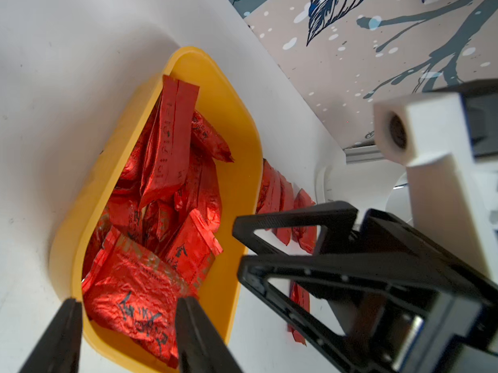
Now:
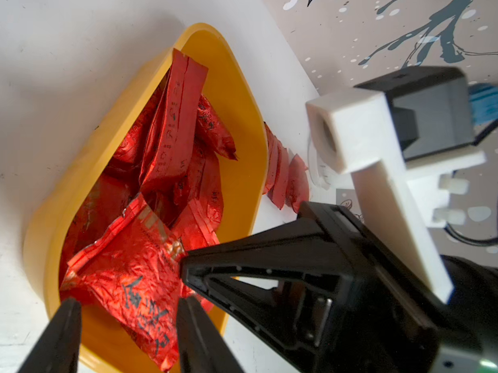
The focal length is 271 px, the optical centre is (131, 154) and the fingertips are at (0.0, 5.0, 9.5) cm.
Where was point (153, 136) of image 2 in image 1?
[151, 153]
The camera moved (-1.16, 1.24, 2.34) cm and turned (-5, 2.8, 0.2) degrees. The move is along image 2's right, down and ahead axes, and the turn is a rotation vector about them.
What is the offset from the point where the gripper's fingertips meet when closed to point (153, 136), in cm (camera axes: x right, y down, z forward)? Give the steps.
Match in image 1: (151, 153)
Lens distortion: small, but non-square pixels can throw off triangulation
Estimated depth ≈ 20.0 cm
Right of the camera = (x − centre x) × depth ÷ focal length = (153 − 131) × 20.0 ÷ 271 = 1.6 cm
Down from the camera = (y − centre y) × depth ÷ focal length = (136 − 154) × 20.0 ÷ 271 = -1.3 cm
From the fingertips = (right, down, depth) − fingertips = (1.6, -1.3, 20.0) − (0.0, 5.0, 9.5) = (1.6, -6.3, 10.5) cm
If I closed now, would that point be between the fingertips? no
